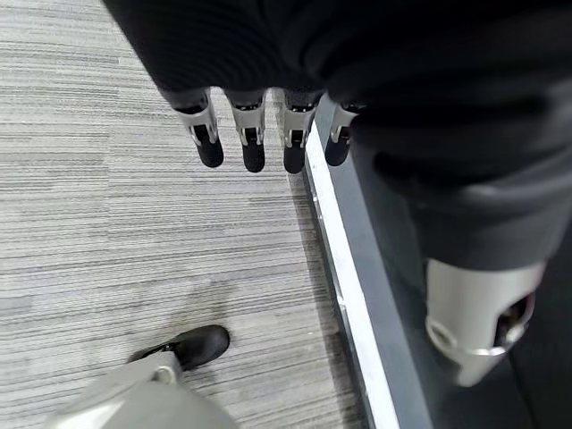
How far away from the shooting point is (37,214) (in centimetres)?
56.3

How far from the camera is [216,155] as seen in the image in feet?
0.59

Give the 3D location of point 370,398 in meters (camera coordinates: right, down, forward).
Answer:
(0.131, 0.281, 0.467)

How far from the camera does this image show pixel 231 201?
2.244ft

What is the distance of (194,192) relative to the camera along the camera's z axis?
0.67m

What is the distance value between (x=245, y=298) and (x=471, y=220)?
1.968 ft

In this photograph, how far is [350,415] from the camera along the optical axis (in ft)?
1.92

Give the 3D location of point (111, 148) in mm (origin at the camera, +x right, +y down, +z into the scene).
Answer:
(-420, -189, 650)

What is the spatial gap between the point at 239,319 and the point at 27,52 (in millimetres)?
835

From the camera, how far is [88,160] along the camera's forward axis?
24.71 inches

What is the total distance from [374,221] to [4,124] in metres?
0.83

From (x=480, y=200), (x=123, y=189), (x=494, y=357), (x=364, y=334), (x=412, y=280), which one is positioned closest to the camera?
(x=480, y=200)

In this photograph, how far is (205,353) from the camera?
1.746ft

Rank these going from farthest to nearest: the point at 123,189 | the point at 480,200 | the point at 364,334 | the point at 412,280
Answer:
the point at 123,189
the point at 412,280
the point at 364,334
the point at 480,200

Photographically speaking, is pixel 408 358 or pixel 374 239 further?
pixel 374 239

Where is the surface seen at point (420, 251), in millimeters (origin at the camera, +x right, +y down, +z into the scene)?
(30, 5, 64)

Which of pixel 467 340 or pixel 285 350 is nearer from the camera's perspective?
pixel 467 340

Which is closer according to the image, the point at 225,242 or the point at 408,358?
the point at 408,358

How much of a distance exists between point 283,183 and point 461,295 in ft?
2.28

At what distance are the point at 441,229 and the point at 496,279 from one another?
15mm

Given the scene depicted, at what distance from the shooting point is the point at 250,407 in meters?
0.55

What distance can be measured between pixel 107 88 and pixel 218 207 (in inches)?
16.32

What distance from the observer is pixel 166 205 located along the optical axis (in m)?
0.64
